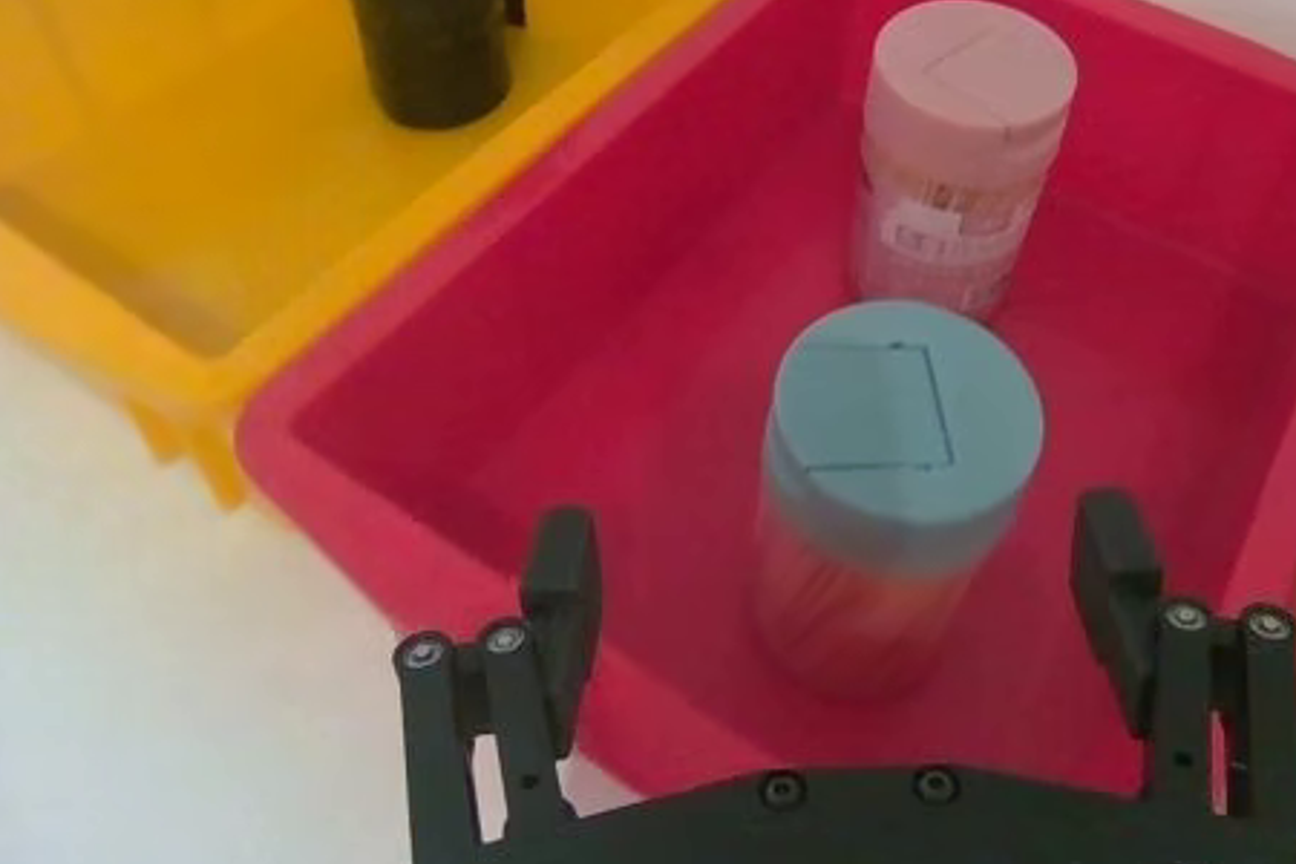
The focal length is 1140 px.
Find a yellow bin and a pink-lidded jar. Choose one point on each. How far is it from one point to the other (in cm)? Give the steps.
Yellow bin: at (131, 148), depth ≈ 34.1 cm
Pink-lidded jar: at (974, 82), depth ≈ 26.7 cm
Difference in the image plane ≈ 24.3 cm
Depth difference = 34.1 - 26.7 = 7.4 cm
Straight-line distance = √(difference in the image plane² + depth difference²) = √(24.3² + 7.4²) = 25.4 cm
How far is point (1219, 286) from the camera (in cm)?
33.9
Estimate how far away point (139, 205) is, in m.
0.327
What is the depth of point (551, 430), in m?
0.291
